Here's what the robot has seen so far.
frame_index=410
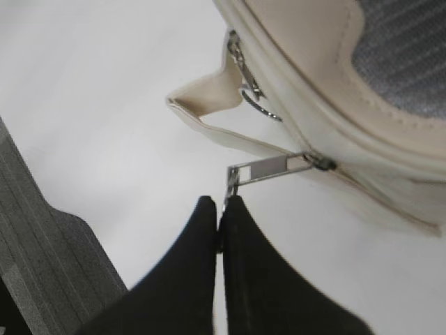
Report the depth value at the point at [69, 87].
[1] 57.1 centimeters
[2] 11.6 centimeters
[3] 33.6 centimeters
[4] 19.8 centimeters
3
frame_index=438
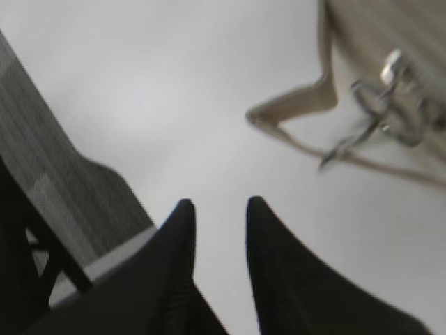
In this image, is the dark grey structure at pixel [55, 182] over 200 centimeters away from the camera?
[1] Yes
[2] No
2
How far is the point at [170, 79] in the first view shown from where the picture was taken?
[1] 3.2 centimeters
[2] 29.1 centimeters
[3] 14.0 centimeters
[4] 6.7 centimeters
2
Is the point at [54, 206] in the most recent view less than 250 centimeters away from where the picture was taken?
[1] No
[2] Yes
2
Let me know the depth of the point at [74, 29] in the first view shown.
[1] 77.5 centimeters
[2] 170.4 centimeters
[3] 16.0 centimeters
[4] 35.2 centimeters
4
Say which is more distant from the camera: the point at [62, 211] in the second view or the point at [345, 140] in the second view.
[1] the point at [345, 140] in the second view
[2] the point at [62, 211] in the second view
2
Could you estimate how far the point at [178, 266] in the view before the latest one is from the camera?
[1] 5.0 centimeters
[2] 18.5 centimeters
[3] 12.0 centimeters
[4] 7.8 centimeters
4
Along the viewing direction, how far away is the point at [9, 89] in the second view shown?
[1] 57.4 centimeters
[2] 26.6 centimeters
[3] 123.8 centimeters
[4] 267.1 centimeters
3
